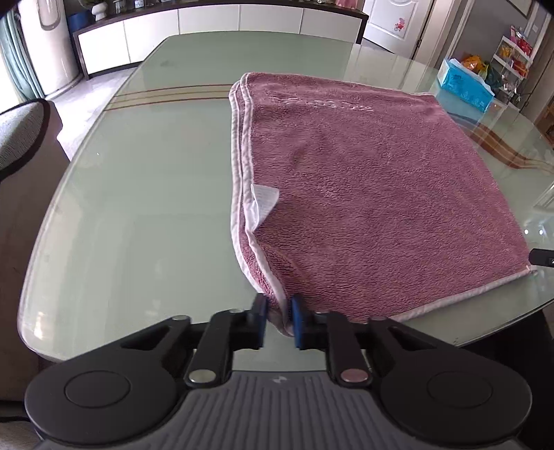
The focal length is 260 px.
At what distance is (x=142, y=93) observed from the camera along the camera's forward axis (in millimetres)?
292

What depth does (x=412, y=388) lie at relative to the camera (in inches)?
1.98

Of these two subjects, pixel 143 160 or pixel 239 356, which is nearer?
pixel 239 356

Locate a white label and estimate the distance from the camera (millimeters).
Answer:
[264, 197], 193 millimeters

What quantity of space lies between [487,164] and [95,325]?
0.535 metres

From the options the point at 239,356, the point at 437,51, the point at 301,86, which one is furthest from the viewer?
the point at 437,51

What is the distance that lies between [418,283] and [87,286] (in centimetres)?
25.3

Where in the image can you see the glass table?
(138, 193)

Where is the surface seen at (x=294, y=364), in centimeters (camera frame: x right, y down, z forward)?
(0.9, 8.0, 15.3)

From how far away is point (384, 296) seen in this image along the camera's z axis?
0.166 m

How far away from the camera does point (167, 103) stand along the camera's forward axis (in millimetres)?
280

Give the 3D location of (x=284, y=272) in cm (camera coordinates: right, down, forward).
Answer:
(0.2, 2.1, 16.7)

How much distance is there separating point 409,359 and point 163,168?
24.1 cm

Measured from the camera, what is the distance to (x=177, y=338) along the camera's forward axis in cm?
7.9

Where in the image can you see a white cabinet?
(209, 18)

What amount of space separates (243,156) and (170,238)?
9.9 cm

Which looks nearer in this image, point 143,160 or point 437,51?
point 143,160

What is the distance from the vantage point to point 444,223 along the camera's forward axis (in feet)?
0.700

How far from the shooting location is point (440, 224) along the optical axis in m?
0.212

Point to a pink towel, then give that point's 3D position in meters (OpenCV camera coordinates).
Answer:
(364, 193), at (0.073, -0.041, 0.219)

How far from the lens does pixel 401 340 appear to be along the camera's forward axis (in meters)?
0.080
